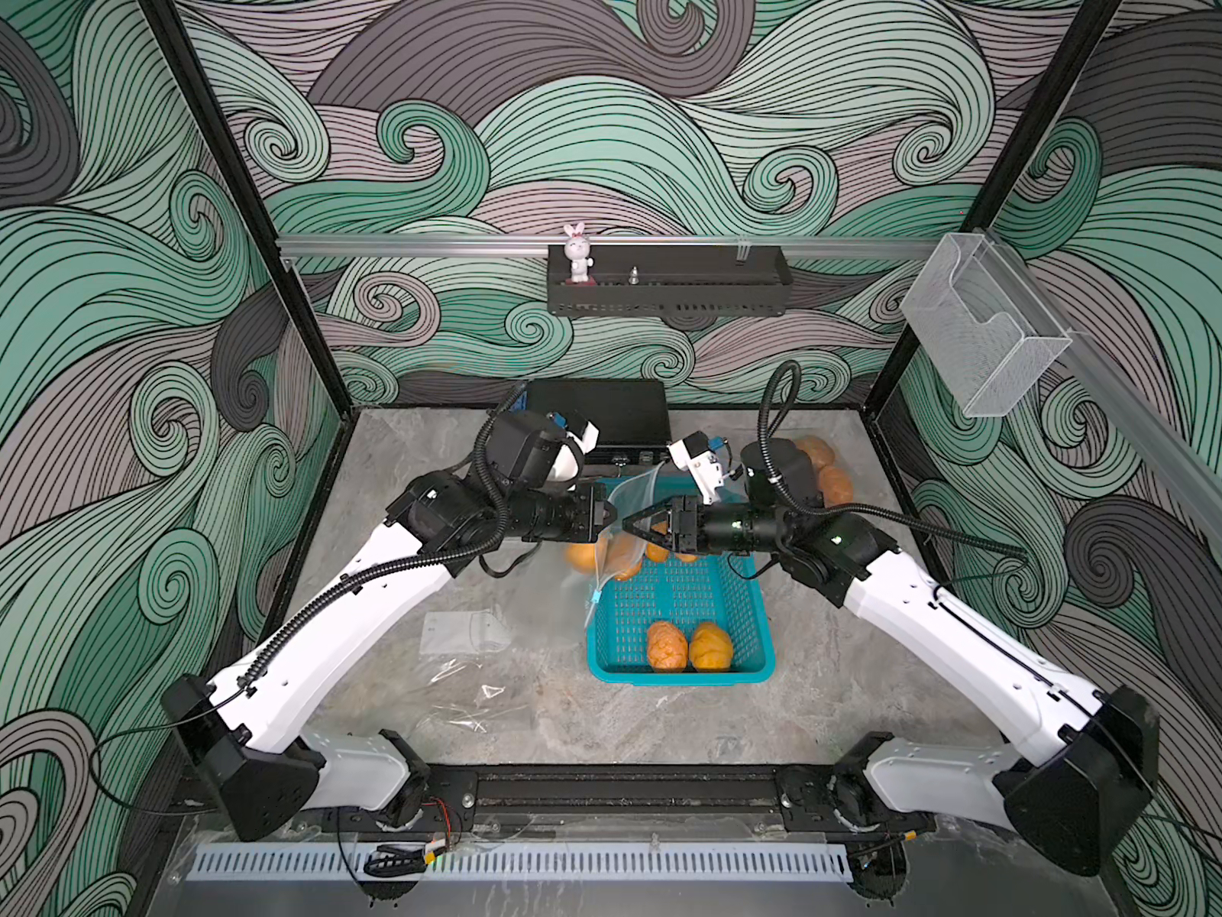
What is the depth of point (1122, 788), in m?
0.390
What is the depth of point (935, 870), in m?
0.701
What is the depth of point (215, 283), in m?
0.857
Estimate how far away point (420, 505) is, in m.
0.472
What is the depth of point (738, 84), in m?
0.801
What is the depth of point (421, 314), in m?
1.111
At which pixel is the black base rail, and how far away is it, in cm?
(448, 790), 76.1 cm
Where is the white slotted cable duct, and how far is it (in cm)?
(384, 859), 73.2 cm
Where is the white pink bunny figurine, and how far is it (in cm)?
(577, 247), 90.5 cm
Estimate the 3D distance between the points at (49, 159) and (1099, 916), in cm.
148.1
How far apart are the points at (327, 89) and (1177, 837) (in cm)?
144.1
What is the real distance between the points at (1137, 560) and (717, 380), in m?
0.729
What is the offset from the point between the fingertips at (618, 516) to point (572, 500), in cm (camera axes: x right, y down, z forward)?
-5.5, -2.7, -8.8
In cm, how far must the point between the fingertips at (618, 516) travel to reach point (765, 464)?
20.6
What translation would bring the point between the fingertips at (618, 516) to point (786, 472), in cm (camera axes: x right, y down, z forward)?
15.7, -6.0, -13.8
